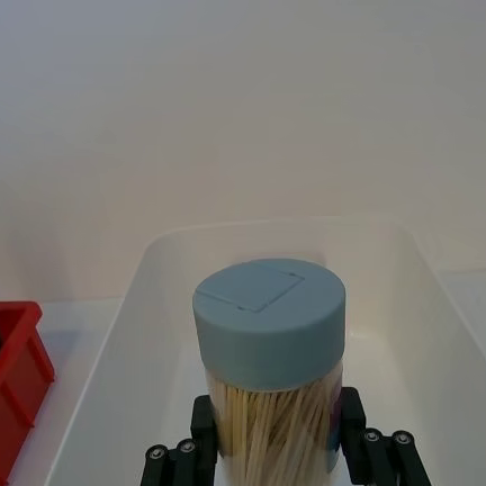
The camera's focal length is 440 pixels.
Q1. How wide does the hand have to open to take the pale blue-grey lid? A rough figure will do. Say it as you would aloud.
A1. Forty-two millimetres

